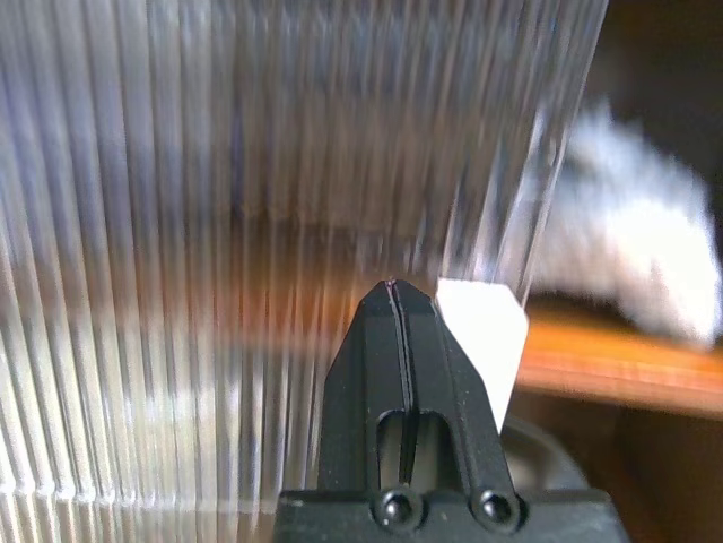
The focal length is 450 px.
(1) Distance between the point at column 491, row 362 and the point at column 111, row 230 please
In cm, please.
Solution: 10.6
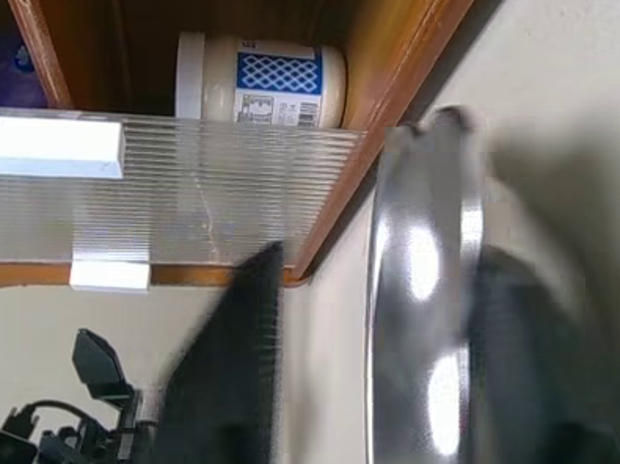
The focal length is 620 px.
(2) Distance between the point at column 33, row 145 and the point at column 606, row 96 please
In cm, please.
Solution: 23.9
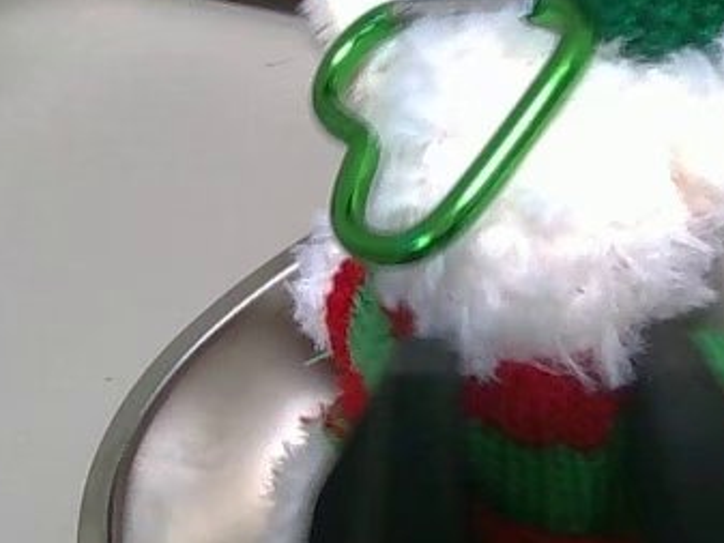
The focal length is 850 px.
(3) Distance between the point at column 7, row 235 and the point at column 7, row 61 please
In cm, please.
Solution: 13.4
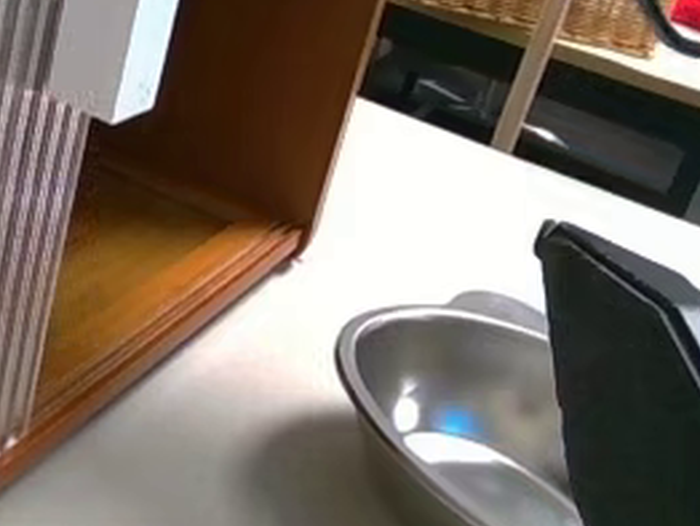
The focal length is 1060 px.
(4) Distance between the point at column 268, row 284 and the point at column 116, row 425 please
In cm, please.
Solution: 13.0
